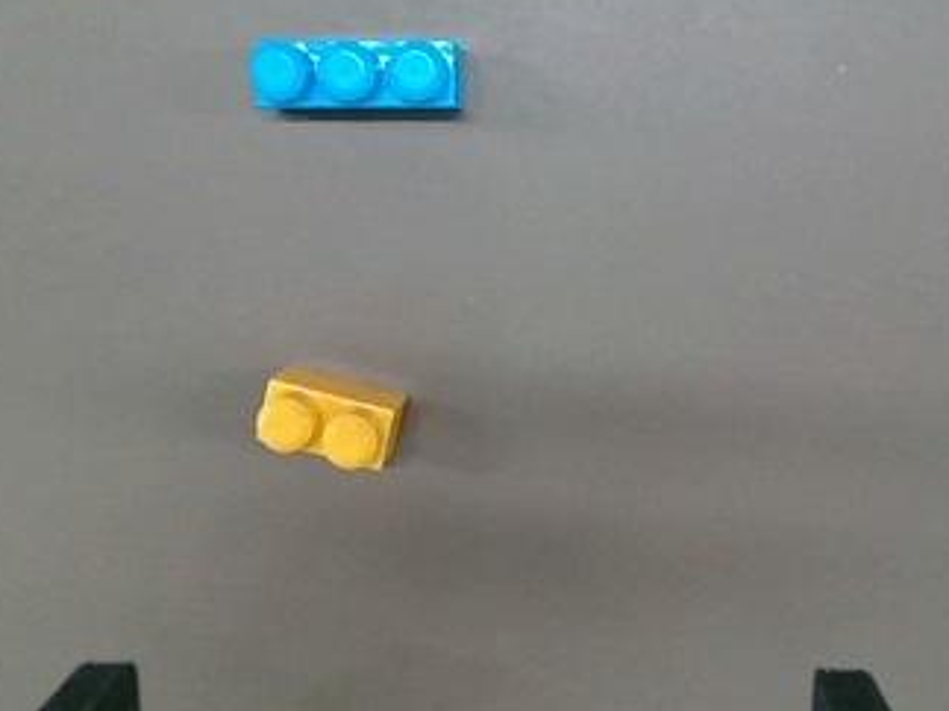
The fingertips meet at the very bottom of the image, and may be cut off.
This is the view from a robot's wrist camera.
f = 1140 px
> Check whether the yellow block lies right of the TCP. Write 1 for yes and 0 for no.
0
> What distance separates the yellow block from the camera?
54.1 cm
